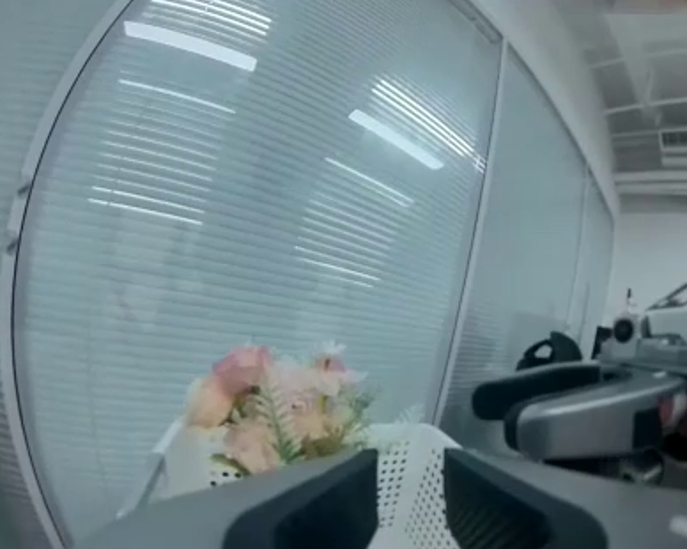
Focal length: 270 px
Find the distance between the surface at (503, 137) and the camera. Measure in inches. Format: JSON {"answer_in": 36.1}
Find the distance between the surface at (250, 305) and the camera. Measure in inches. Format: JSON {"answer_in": 22.0}
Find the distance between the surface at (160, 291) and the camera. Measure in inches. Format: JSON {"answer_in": 19.0}
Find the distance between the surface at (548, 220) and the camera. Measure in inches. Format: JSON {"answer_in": 42.6}
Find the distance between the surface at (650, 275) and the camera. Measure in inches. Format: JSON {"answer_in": 56.3}
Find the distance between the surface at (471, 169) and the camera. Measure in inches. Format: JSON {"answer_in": 33.0}
